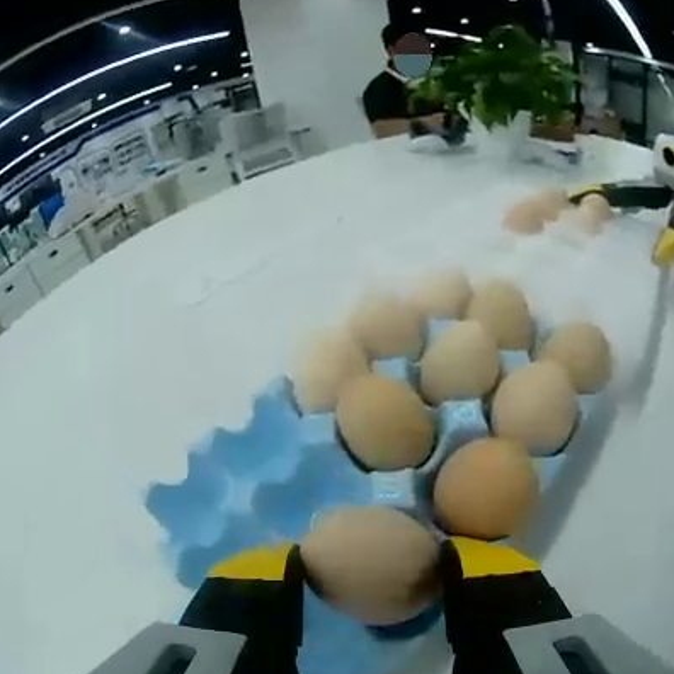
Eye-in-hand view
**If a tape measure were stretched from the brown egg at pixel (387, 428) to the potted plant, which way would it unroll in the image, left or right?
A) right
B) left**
A

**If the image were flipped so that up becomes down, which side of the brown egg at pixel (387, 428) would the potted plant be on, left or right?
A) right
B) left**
A

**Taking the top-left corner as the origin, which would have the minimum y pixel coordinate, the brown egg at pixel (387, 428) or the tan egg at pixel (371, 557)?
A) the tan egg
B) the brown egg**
B

